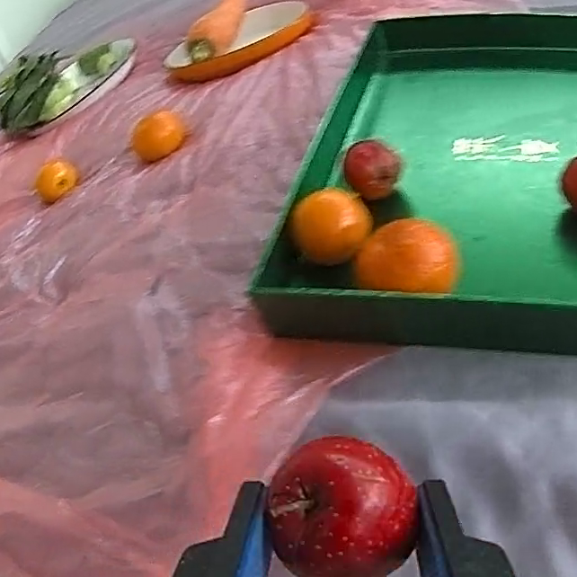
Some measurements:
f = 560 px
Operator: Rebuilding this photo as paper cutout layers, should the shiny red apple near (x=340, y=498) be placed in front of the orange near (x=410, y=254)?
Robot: yes
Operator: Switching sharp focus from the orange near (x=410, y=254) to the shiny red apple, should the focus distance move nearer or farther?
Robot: nearer
